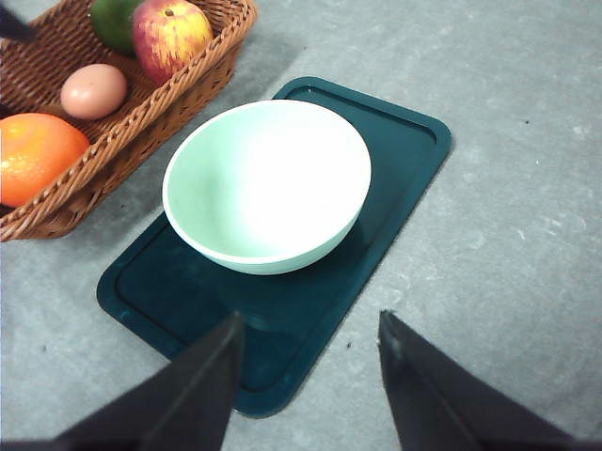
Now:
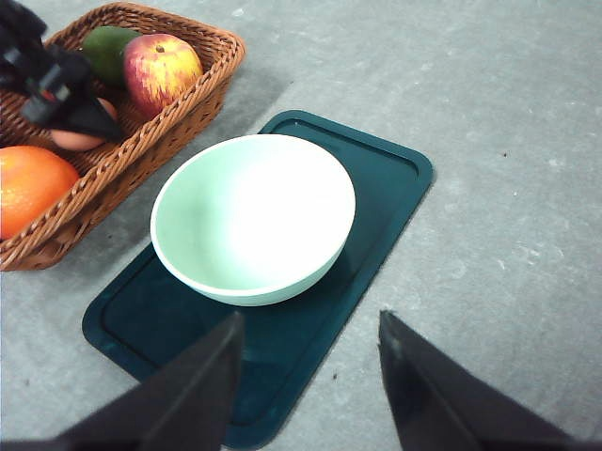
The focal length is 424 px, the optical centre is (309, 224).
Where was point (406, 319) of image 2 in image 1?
[421, 291]
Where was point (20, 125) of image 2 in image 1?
[30, 94]
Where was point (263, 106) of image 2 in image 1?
[276, 73]
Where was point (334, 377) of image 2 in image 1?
[348, 345]
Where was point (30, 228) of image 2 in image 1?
[42, 196]
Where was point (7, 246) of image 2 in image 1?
[20, 213]
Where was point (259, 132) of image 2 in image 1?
[271, 98]
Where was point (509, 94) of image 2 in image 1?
[532, 58]
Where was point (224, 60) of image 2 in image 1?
[235, 24]
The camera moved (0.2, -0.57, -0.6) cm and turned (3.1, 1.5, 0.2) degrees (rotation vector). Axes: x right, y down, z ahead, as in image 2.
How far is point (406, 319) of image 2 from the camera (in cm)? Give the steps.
Same point in image 1: (421, 291)
Lens distortion: small
Corrected for the turn = (421, 291) rotated by (-3.1, -1.5, -0.2) degrees = (411, 314)
Parallax in x = 411 - 406 = 5 px, too small to triangulate
Depth ≈ 29.1 cm
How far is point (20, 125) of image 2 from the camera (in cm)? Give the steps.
Same point in image 1: (30, 94)
Lens distortion: small
Corrected for the turn = (30, 94) rotated by (-3.1, -1.5, -0.2) degrees = (18, 118)
Parallax in y = 118 - 125 = -7 px, too small to triangulate
Depth ≈ 40.8 cm
